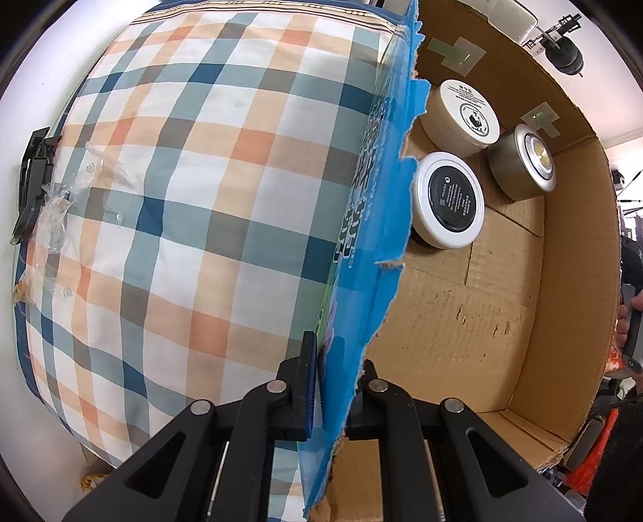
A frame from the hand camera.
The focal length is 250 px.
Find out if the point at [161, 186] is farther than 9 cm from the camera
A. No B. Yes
B

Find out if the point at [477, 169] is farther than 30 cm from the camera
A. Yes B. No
B

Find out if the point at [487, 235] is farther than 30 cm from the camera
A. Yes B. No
B

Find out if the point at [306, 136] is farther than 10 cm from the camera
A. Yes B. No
A

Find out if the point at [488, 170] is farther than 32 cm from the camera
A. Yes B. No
B

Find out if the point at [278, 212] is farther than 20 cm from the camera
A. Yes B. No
B

